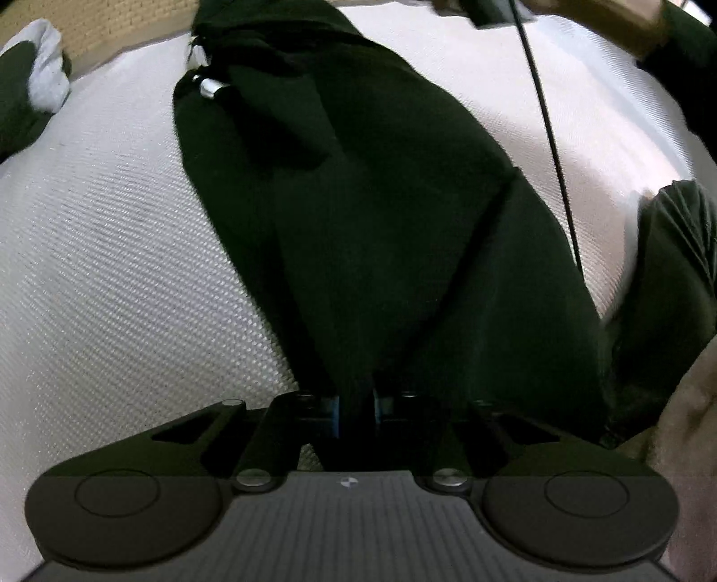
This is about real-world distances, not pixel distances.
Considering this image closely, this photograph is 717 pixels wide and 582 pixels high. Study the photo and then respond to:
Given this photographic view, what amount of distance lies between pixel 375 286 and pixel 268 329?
0.163ft

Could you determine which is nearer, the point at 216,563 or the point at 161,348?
the point at 216,563

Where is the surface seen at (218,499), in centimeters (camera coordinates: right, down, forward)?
(-2.5, 3.4, 4.7)

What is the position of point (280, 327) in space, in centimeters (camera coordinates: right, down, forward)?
(-3.4, 1.1, 13.8)

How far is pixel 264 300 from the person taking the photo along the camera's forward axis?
0.141 meters

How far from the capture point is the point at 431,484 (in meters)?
0.054

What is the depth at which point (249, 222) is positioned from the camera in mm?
149

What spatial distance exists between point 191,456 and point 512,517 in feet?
0.205

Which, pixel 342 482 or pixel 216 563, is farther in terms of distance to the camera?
pixel 342 482

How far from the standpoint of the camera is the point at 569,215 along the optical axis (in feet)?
0.754

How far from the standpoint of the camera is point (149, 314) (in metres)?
0.139

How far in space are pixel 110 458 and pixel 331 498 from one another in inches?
1.90

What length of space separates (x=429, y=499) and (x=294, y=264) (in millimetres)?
111

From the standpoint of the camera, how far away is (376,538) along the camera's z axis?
42 mm

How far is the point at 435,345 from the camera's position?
0.141 m

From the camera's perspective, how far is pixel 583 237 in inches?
8.87

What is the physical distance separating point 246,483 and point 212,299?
110 mm

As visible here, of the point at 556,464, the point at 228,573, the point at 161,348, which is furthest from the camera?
the point at 161,348

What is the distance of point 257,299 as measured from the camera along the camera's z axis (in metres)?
0.141

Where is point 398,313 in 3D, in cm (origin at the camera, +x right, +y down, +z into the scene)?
(1.6, 0.5, 14.5)

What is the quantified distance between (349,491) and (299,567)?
19 mm

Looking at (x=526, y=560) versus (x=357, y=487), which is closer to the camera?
(x=526, y=560)

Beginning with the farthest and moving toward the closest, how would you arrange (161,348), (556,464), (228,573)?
(161,348) → (556,464) → (228,573)
